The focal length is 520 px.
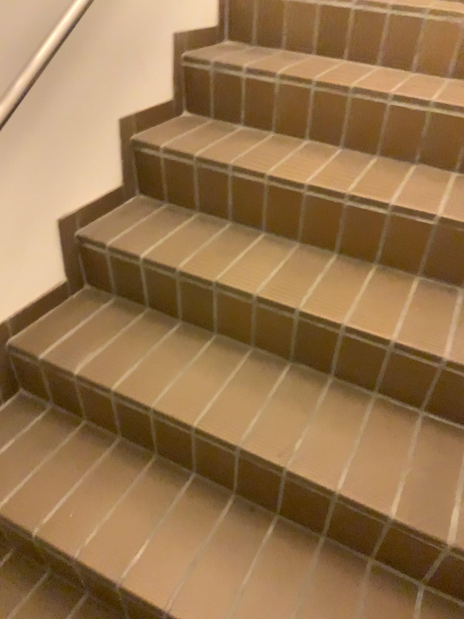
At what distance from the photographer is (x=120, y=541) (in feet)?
3.49

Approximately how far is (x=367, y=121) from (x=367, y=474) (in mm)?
939

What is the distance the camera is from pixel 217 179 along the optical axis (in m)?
1.43

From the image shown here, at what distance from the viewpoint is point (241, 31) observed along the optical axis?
177 centimetres

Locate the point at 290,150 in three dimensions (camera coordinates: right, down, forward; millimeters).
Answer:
(169, -438, 1492)

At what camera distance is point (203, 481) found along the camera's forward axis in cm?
120

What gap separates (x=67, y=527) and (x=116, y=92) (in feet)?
3.48

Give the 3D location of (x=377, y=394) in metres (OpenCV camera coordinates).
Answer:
(0.34, 0.21, 1.21)

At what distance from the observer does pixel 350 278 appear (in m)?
1.29

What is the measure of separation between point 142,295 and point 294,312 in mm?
449

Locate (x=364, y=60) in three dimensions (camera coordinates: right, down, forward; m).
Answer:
(0.42, -0.76, 1.63)

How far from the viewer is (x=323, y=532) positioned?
1.10 metres

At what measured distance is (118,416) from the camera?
123 centimetres

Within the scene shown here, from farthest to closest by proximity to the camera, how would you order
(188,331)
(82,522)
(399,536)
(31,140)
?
(188,331) > (31,140) > (82,522) > (399,536)

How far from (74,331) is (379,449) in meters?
0.79

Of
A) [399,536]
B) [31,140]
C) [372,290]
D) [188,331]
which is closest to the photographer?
[399,536]

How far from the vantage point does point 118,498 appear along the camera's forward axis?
1.15 metres

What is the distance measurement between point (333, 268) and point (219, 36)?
3.14 ft

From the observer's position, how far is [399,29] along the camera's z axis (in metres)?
1.53

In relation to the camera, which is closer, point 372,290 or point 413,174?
point 372,290

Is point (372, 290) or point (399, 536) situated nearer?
point (399, 536)

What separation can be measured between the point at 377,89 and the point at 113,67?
71 cm

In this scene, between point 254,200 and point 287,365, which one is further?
point 254,200
